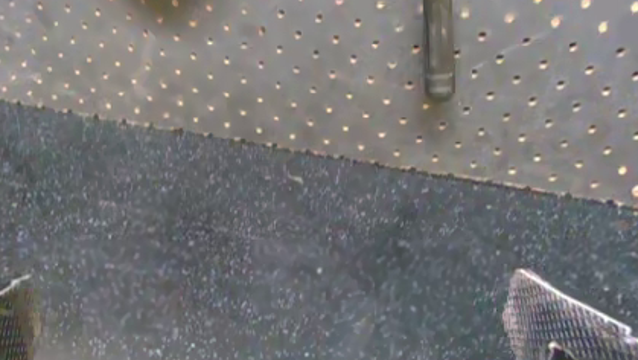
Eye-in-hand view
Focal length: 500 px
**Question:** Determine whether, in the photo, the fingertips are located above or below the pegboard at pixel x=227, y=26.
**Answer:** The fingertips appear below the pegboard at pixel x=227, y=26 in the photo.

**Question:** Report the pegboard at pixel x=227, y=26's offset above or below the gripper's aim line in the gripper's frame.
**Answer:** Move the gripper 3.1 cm down.

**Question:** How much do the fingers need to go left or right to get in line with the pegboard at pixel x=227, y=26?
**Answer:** Close to 3.9 cm to the left.

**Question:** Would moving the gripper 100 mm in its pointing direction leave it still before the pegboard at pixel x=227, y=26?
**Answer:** yep

